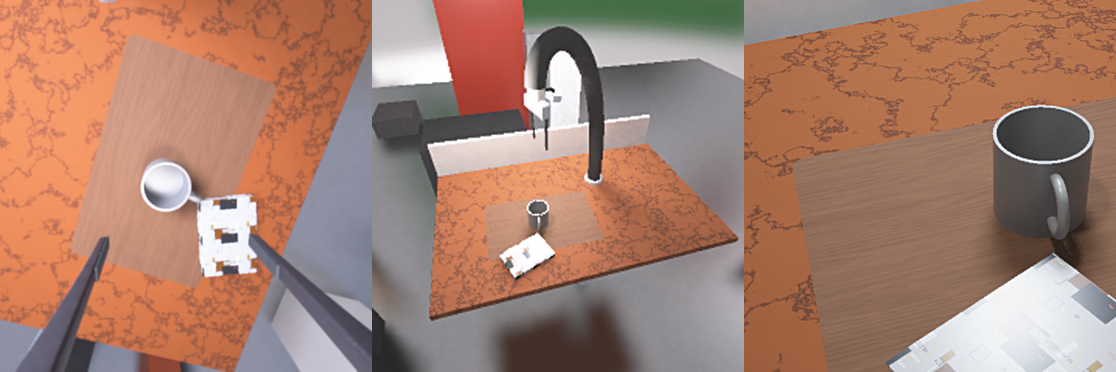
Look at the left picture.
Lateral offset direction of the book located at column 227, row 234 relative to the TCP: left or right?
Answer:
right
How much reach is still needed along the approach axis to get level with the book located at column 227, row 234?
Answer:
0.35 metres
